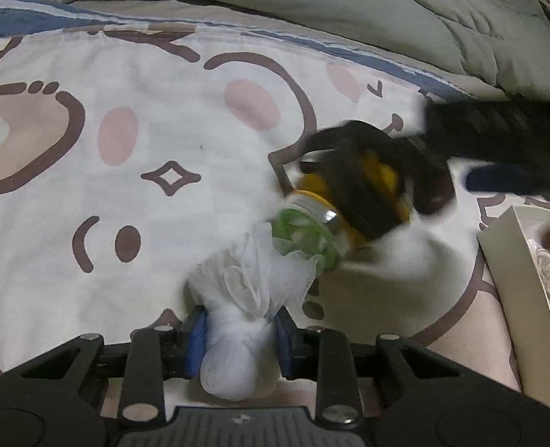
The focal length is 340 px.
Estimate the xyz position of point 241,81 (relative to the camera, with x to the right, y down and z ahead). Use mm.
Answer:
(-24, -114, 255)

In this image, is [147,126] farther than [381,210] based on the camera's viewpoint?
Yes

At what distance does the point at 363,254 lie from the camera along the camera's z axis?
0.224m

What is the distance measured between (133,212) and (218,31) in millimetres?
185

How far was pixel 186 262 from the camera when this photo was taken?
179 millimetres

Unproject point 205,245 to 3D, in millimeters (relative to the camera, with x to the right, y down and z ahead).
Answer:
(-39, 12, 189)

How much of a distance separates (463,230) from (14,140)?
0.371m

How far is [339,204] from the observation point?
157 mm

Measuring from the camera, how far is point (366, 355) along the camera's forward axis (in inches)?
3.75

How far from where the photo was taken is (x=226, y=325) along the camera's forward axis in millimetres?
130

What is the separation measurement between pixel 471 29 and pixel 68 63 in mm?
697

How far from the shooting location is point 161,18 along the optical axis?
0.326 meters

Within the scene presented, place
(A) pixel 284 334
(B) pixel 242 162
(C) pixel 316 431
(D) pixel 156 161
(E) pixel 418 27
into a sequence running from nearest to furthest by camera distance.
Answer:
(C) pixel 316 431
(A) pixel 284 334
(D) pixel 156 161
(B) pixel 242 162
(E) pixel 418 27

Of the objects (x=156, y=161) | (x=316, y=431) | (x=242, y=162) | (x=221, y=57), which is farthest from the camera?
(x=221, y=57)

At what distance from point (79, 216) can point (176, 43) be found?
0.556 feet

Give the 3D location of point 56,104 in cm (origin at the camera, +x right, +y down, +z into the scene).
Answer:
(-15.3, -8.7, 19.5)

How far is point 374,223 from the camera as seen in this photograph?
0.158m

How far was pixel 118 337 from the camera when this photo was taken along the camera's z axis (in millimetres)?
145

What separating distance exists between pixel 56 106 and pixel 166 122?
84 mm

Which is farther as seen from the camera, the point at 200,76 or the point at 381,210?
the point at 200,76

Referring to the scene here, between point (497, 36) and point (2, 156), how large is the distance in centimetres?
85.8

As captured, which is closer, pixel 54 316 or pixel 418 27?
pixel 54 316

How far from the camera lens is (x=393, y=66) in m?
0.418
